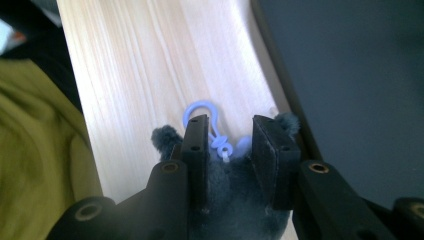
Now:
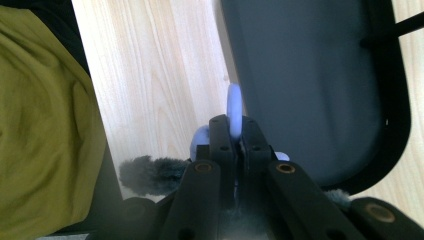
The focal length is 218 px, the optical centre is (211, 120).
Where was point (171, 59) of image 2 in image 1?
[193, 93]
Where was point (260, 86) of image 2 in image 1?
[327, 117]
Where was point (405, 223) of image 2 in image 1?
on the gripper
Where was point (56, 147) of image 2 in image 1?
[44, 226]
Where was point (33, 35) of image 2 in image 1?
[31, 86]
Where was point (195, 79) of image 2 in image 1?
[228, 117]
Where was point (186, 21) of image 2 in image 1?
[209, 41]
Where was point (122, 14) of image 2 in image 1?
[126, 43]
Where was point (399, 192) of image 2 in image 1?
out of view
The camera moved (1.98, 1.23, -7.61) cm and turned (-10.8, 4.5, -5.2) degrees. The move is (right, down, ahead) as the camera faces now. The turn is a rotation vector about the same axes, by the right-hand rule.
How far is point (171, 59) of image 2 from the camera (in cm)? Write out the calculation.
In image 1: (193, 93)
Lens distortion: small
With the camera's turn undone = (193, 93) rotated by (10.8, -4.5, 5.2) degrees = (179, 47)
Disparity in y = 47 - 59 = -12 px
Pixels from centre = 47 - 120 = -73 px
Depth = (focal length × move down - pixels from centre × move ahead) / disparity = (218 × 1.23 - (-73) × (-7.61)) / (-12) = (268.14 - 555.53) / (-12) = -287.39 / (-12) = 23.9 cm
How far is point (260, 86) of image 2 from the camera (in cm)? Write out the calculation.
In image 1: (327, 117)
Lens distortion: small
With the camera's turn undone = (327, 117) rotated by (10.8, -4.5, 5.2) degrees = (309, 86)
Disparity in x = 309 - 260 = 49 px
Pixels from centre = 309 - 211 = 98 px
Depth = (focal length × move right - pixels from centre × move ahead) / disparity = (218 × 1.98 - 98 × (-7.61)) / 49 = (431.64 - (-745.78)) / 49 = 1177.42 / 49 = 24.0 cm
